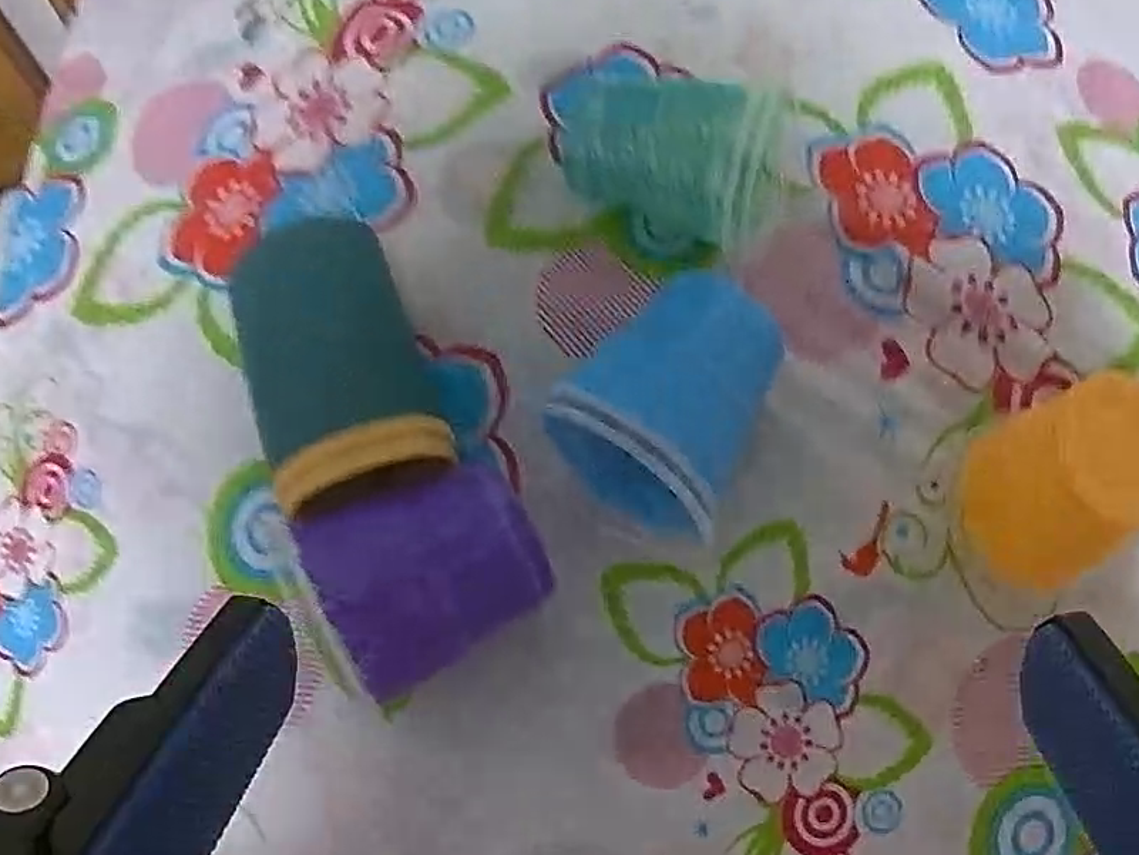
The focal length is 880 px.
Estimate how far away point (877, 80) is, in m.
0.413
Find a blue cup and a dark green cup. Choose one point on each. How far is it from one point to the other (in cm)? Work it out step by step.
Blue cup: pixel (662, 409), depth ≈ 27.1 cm
Dark green cup: pixel (339, 369), depth ≈ 28.4 cm
Difference in the image plane ≈ 11.0 cm
Depth difference = 28.4 − 27.1 = 1.3 cm
Straight-line distance = √(difference in the image plane² + depth difference²) = √(11.0² + 1.3²) = 11.1 cm
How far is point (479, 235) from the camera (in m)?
0.368
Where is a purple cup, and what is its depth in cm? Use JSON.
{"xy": [439, 566], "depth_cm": 25.5}
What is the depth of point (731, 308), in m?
0.300
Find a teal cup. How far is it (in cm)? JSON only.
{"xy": [667, 160], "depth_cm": 32.2}
